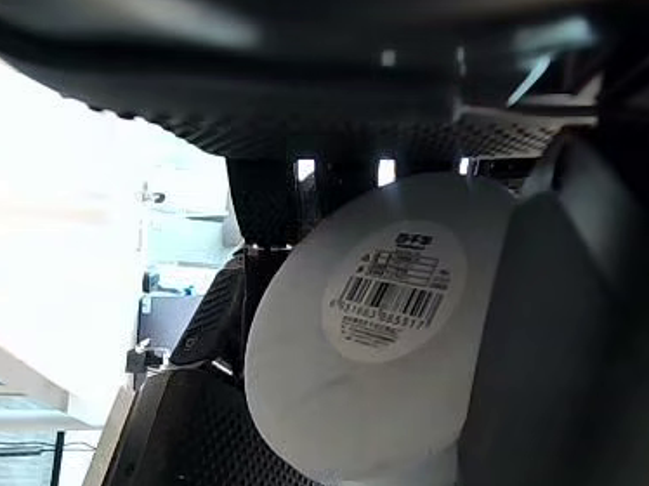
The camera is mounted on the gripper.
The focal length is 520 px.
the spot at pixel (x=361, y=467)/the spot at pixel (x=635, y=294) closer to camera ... the spot at pixel (x=635, y=294)
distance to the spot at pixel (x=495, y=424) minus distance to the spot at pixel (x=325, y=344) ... -3.0 cm
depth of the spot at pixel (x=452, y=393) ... 7.0 cm
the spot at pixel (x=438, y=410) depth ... 7.0 cm
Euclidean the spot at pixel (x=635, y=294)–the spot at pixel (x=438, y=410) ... 3.8 cm
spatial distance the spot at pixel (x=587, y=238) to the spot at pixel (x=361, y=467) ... 4.8 cm
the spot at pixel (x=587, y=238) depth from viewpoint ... 4.4 cm
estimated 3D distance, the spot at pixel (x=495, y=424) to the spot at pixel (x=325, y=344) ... 3.6 cm
